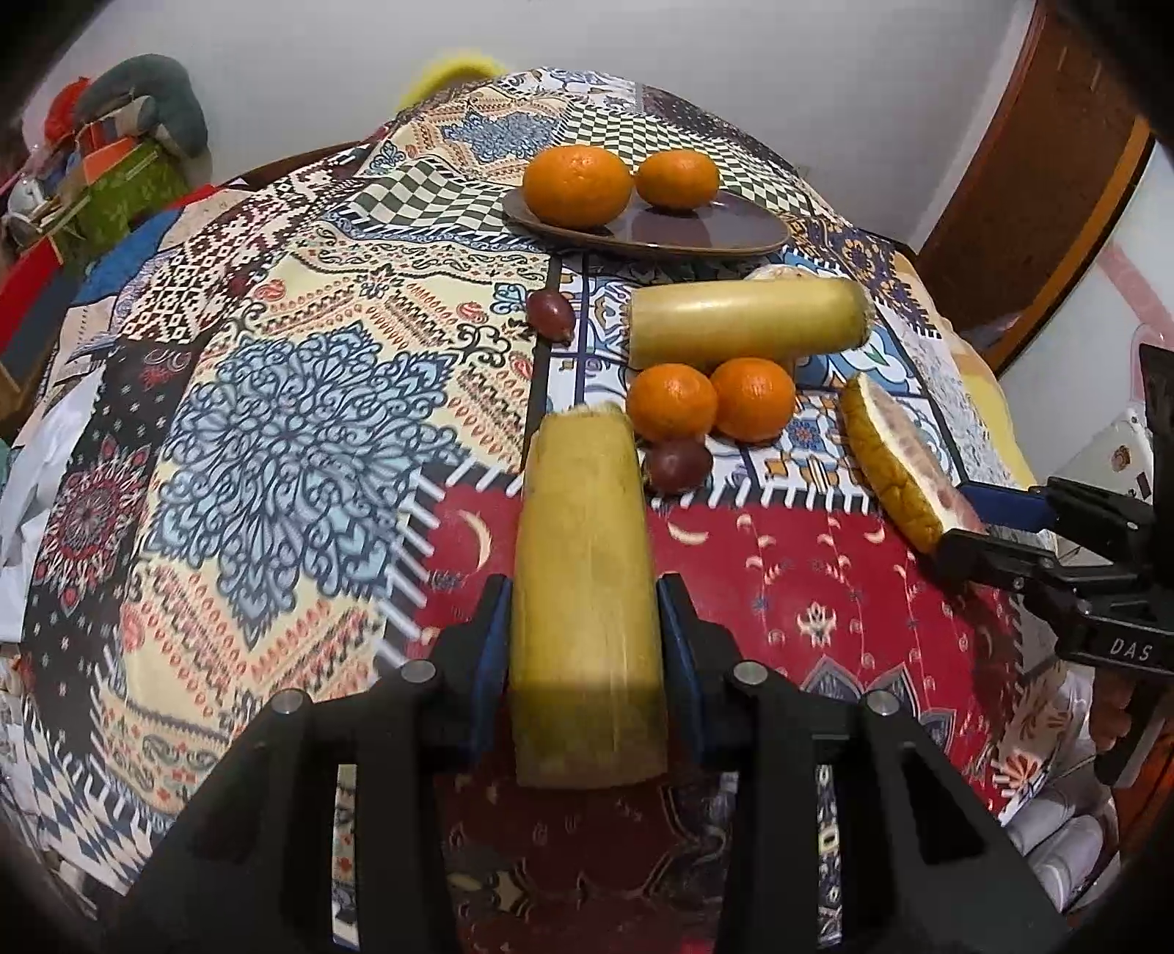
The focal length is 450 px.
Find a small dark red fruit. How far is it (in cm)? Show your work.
Pixel: (674, 465)
Opposite edges: (673, 440), (682, 492)
Size in the image = √((682 - 673)² + (492 - 440)²) = 53 px
Physical size ≈ 1.8 cm
Distance from the camera = focal length × physical size / size in the image = 450 × 1.8 / 53 = 15.3 cm
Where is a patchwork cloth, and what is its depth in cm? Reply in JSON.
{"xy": [291, 485], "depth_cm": 12.7}
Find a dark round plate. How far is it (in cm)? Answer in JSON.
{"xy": [731, 227], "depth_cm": 27.5}
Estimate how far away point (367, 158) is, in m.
0.286
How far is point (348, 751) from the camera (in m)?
0.061
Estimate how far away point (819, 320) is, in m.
0.165
